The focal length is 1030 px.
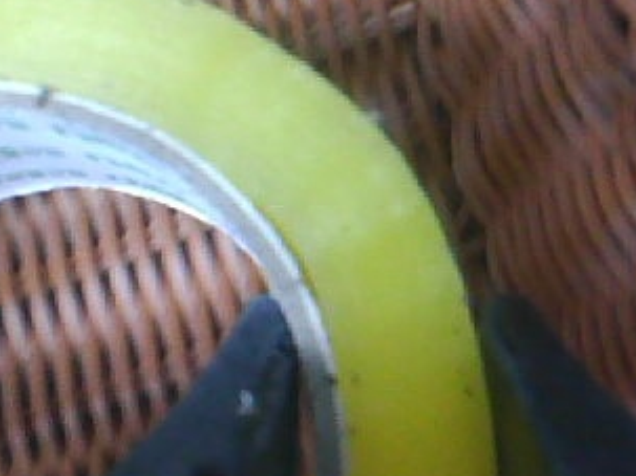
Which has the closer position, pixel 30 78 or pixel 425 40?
pixel 30 78

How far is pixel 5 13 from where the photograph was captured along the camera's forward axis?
0.330ft

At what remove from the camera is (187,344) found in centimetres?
19.4

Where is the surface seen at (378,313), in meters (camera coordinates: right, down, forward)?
(0.006, 0.007, 0.100)

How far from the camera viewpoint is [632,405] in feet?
0.497

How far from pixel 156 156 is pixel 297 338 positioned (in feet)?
0.072

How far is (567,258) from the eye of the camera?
0.161 metres

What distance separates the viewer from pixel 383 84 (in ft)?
0.634

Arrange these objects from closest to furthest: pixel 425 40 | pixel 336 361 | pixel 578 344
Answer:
pixel 336 361
pixel 578 344
pixel 425 40

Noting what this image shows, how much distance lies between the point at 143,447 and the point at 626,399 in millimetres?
92

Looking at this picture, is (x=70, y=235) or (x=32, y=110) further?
(x=70, y=235)

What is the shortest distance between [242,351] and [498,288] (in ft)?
0.303

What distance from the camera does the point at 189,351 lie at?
0.193 m

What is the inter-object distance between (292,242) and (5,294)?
11.8 cm

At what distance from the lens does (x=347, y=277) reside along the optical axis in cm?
10.0

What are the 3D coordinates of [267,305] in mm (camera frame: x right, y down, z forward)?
(-5, 7, 108)

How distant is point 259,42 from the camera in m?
0.104

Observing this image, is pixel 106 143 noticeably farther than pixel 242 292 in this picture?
No

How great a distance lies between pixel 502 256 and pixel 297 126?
0.282 ft

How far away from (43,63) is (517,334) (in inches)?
2.04

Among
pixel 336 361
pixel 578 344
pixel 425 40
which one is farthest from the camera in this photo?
pixel 425 40

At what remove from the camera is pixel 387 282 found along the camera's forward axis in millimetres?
101

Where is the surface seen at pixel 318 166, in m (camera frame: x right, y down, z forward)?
(0.000, -0.007, 0.101)
